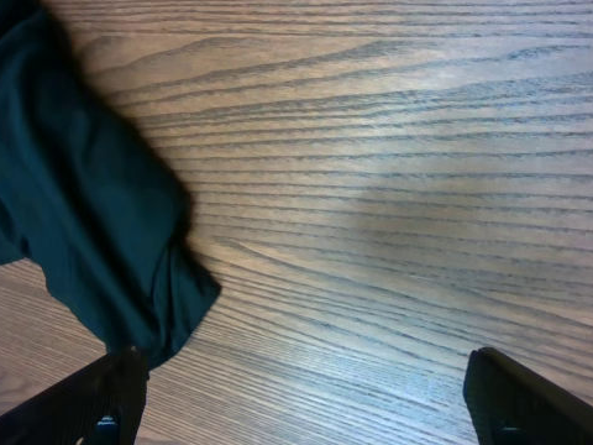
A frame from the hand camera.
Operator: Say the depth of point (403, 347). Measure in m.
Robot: 0.224 metres
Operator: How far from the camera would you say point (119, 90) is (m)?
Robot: 0.263 metres
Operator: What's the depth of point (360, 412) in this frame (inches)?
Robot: 9.5 inches
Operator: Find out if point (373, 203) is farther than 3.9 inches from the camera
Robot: Yes
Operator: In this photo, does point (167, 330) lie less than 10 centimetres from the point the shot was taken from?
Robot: No
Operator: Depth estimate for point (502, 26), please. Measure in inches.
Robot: 7.1 inches
